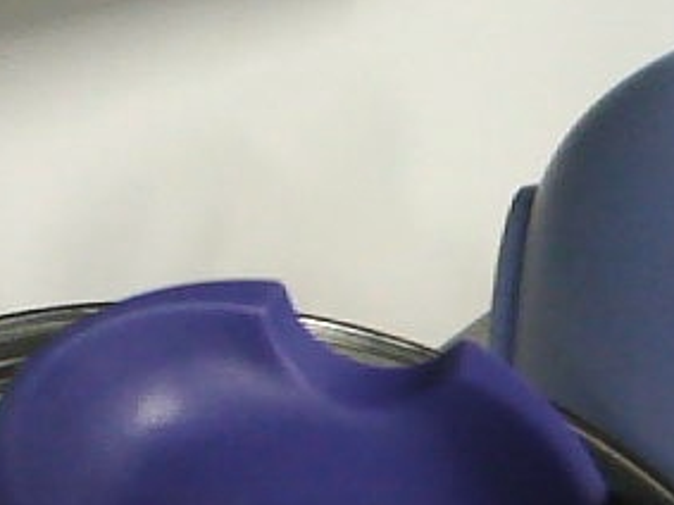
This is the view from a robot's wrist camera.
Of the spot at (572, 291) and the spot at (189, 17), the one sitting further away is the spot at (189, 17).
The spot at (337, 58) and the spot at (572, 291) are three hundred twenty-one millimetres apart.
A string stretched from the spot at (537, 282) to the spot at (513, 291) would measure twenty-eight millimetres.
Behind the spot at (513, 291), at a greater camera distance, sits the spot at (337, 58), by two hundred sixty millimetres.
